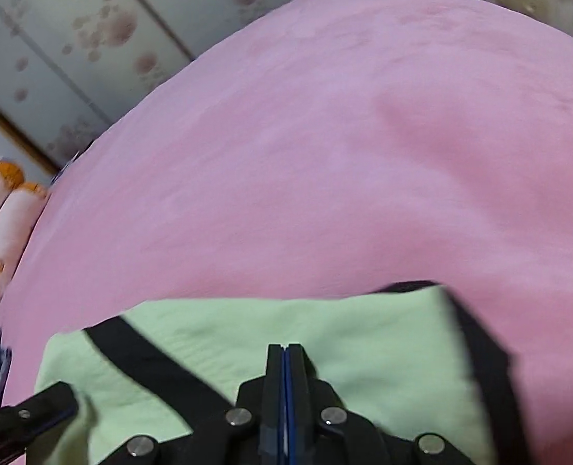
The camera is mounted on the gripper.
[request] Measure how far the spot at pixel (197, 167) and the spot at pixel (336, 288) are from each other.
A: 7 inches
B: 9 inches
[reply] B
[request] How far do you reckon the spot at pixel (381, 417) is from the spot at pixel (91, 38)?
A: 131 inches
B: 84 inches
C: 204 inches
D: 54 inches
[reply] B
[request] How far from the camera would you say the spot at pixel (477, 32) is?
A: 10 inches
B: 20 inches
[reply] A
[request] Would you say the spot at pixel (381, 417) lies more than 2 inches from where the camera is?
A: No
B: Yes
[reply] B
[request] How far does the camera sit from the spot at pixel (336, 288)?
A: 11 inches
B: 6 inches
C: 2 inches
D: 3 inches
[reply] B
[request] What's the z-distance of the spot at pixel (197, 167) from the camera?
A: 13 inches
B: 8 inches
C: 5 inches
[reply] A
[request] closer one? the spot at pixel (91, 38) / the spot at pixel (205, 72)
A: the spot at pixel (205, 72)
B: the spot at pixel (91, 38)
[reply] A
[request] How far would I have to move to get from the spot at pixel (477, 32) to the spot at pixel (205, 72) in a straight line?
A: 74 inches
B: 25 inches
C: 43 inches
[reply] B
